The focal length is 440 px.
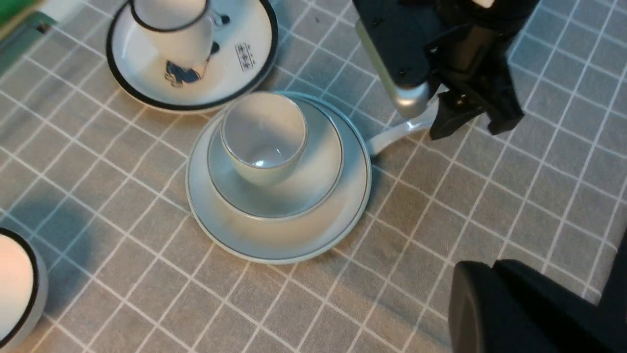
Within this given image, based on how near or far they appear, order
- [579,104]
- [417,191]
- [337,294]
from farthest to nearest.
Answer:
[579,104]
[417,191]
[337,294]

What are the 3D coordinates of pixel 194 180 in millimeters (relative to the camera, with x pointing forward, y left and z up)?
(433, 117, 2)

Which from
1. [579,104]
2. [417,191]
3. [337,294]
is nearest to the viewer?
[337,294]

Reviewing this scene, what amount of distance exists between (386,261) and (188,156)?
229 mm

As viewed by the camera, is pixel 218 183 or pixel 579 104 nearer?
pixel 218 183

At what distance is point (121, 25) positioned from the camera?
1.640 feet

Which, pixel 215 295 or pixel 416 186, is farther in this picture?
pixel 416 186

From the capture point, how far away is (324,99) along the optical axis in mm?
489

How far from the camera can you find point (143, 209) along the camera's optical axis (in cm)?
44.0

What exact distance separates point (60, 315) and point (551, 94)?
54.4 cm

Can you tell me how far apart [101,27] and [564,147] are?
1.764 ft

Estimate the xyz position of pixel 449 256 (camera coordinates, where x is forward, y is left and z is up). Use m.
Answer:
(0.421, -0.128, -0.071)

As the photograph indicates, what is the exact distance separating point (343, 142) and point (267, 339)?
202 millimetres

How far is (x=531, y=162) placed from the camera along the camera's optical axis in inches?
18.13

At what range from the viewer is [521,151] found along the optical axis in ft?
1.53

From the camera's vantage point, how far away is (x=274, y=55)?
48.7cm

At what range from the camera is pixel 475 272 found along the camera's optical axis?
10.6 centimetres

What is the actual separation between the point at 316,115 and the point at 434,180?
13.8 centimetres

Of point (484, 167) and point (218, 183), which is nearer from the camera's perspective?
point (218, 183)

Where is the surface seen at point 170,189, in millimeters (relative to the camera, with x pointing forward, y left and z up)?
(448, 145, -8)

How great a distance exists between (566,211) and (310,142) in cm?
26.1

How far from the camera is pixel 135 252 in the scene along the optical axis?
16.63 inches

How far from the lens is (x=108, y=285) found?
410 millimetres
